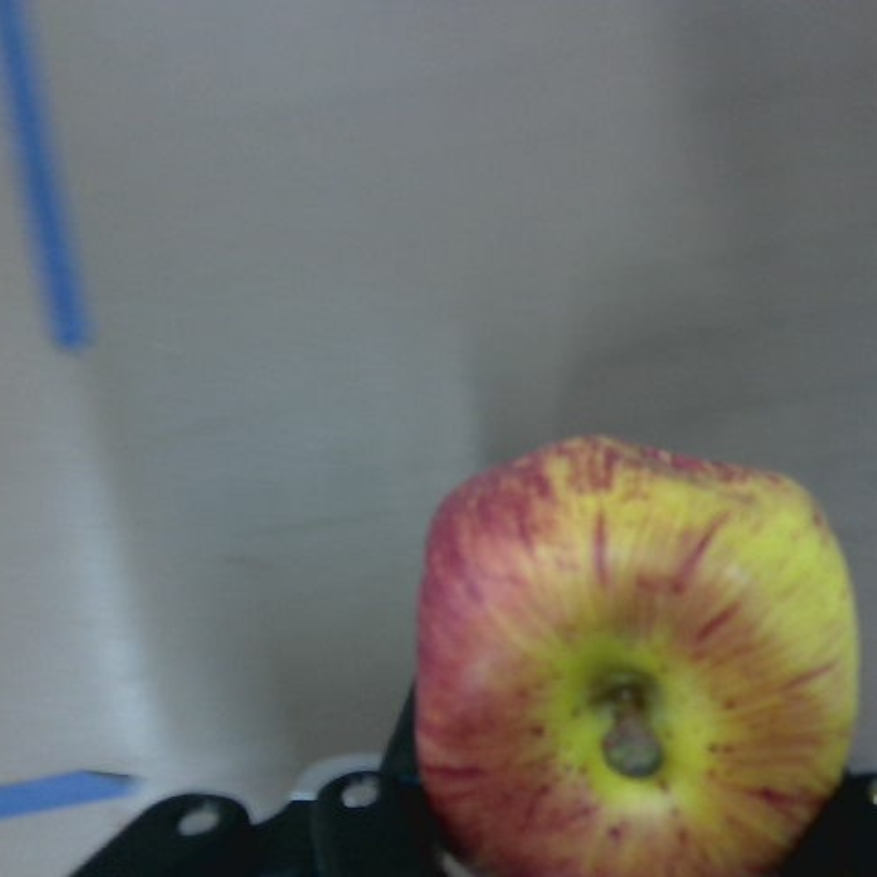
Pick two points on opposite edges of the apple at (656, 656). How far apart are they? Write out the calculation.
Physical size ≈ 5.8 cm
Opposite edges: (419, 656), (857, 656)
Apparent size = 857 − 419 = 438 px
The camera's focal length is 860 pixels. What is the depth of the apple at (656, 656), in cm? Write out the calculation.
Distance = focal length × physical size / apparent size = 860 × 5.8 / 438 = 11.4 cm
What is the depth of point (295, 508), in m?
0.208
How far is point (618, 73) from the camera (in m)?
0.193
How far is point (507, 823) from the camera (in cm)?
10.8
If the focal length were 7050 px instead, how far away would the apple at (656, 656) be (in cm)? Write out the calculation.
Distance = focal length × physical size / apparent size = 7050 × 5.8 / 438 = 93.4 cm
